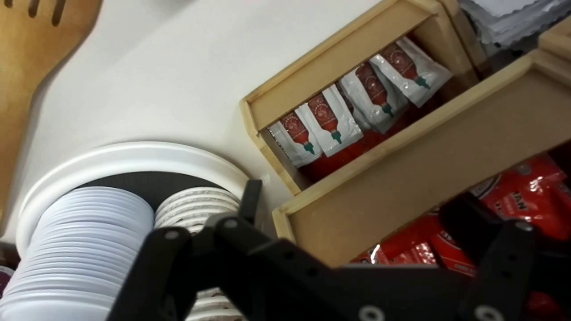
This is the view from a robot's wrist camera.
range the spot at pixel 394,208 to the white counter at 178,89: 19.4 centimeters
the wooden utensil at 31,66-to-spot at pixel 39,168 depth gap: 6.1 centimeters
